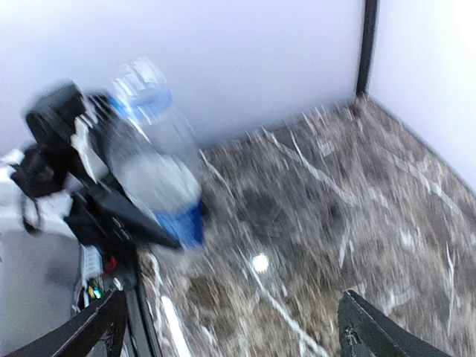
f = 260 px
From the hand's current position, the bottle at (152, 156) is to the left.
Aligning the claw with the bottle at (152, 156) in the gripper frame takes 1.9 in to the left and 1.4 in up.
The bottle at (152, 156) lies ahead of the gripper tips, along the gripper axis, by 3.2 in.
